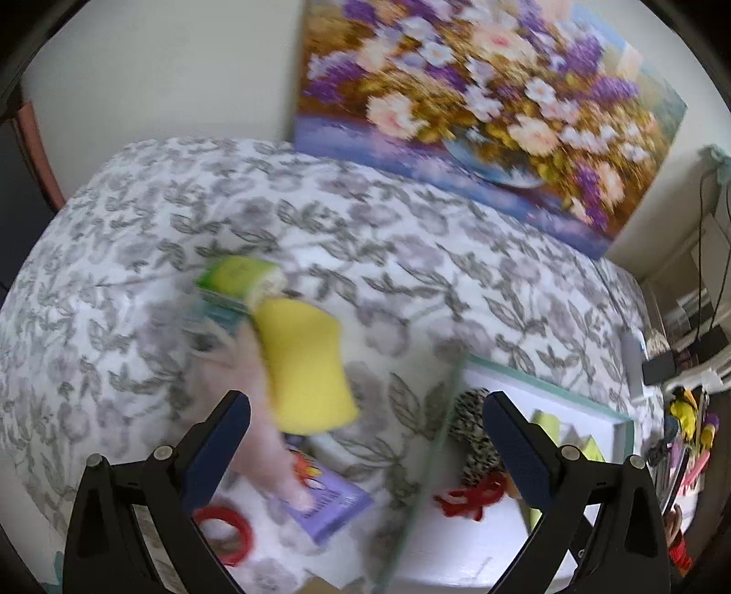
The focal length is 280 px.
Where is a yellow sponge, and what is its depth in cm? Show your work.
Position in the image: (300, 337)
Edge pixels: (291, 299), (320, 433)
Size in pixels = √((320 - 291)² + (433 - 299)²) = 137 px
Physical size ≈ 10.1 cm
Distance from the camera = focal length × physical size / size in pixels = 280 × 10.1 / 137 = 20.6 cm
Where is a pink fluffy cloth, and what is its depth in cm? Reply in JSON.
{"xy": [262, 456], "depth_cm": 13.7}
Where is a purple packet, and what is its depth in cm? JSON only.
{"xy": [338, 500], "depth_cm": 17.1}
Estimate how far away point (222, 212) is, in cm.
32.0
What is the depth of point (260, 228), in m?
0.31
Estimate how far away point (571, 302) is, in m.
0.33
